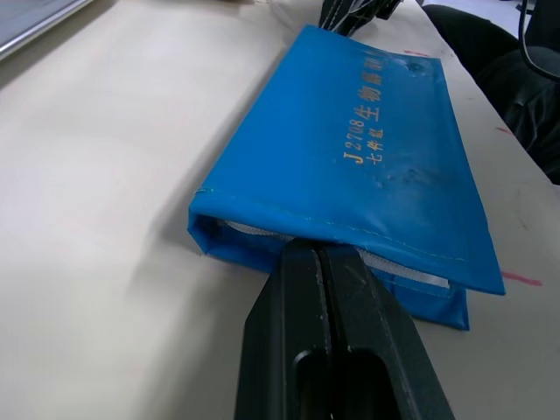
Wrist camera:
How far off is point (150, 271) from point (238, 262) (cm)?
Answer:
Roughly 2.6 cm.
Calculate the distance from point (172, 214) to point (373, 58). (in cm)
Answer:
Roughly 13.9 cm.
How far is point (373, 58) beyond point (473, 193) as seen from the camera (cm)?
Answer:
Roughly 7.1 cm.
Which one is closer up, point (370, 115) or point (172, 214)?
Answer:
Point (172, 214).
